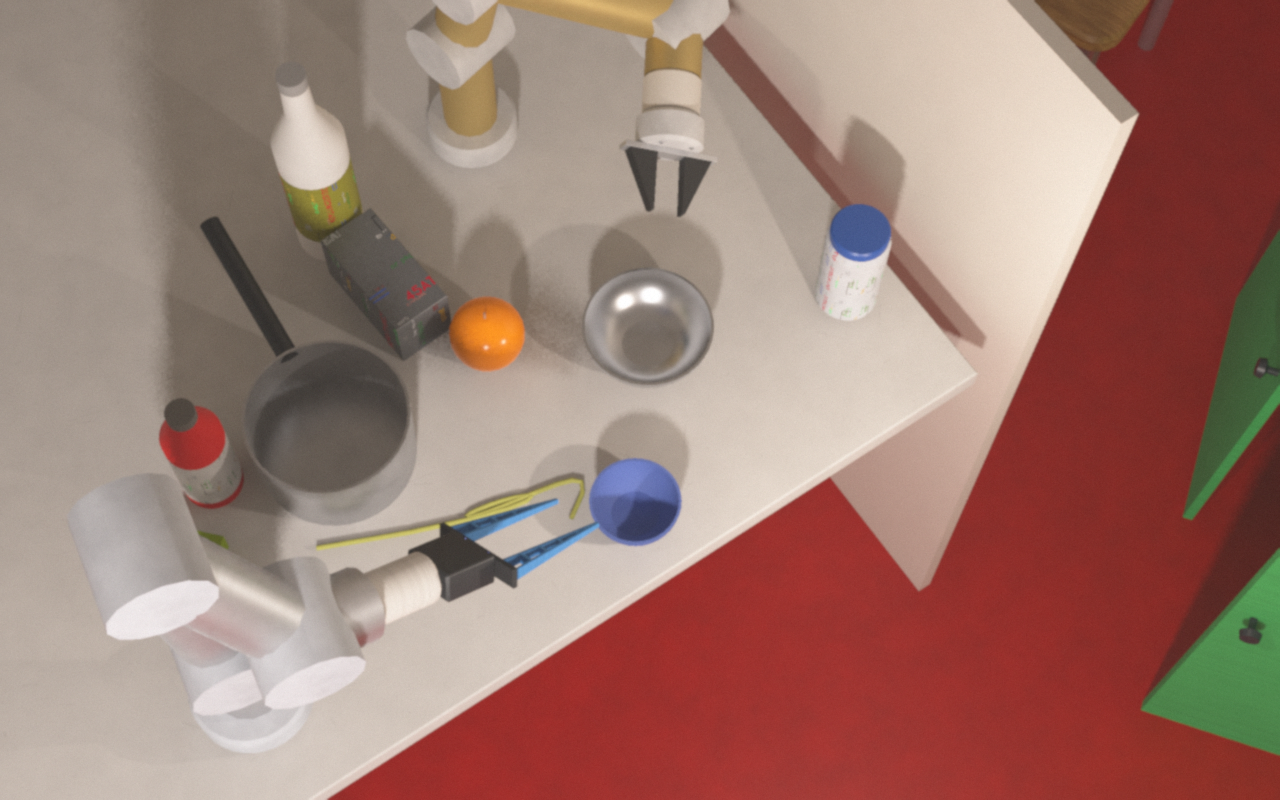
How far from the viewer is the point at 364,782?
8.588 ft

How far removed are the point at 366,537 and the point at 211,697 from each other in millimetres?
301

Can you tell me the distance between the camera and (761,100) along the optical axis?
2.297 metres

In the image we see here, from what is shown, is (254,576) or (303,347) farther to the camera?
(303,347)

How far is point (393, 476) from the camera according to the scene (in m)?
1.924

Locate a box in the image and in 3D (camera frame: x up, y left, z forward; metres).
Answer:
(387,284), at (0.122, 0.266, 2.000)

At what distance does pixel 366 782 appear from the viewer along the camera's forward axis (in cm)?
261.8

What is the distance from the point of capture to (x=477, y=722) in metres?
2.655

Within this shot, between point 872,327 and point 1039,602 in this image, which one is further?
point 1039,602

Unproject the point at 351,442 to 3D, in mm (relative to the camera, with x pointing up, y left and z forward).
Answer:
(-45, 304, 1998)

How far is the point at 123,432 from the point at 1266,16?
2096 millimetres

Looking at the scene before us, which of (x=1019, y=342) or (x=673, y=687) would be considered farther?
(x=673, y=687)

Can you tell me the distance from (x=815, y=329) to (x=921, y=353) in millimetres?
117

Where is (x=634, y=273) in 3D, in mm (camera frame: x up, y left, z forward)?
(136, 6, 2044)

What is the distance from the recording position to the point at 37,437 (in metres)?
2.001

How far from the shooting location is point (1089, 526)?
2790mm

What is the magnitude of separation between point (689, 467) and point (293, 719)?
0.481m

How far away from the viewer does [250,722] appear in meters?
1.838
